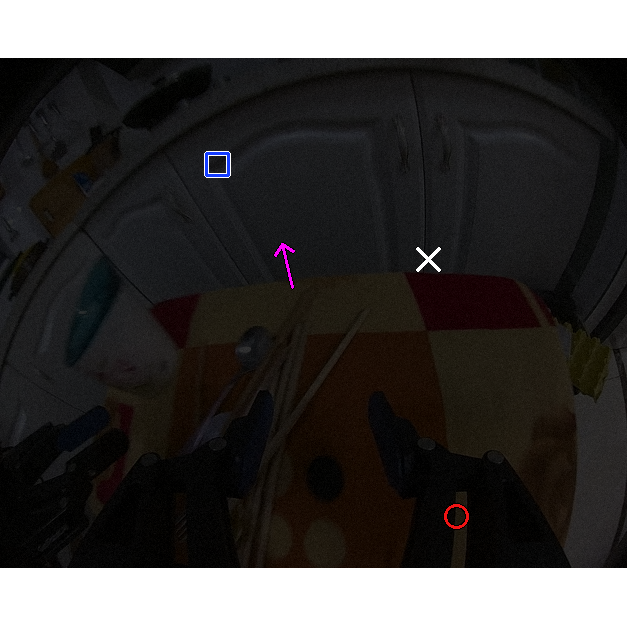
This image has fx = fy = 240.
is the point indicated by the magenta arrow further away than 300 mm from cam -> yes
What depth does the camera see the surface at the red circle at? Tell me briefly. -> 109 mm or so.
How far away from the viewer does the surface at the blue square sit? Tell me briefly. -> Somewhere near 334 mm.
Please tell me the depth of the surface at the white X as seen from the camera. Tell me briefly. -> Estimated at 479 mm.
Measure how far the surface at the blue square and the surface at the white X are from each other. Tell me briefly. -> Best guess: 478 mm.
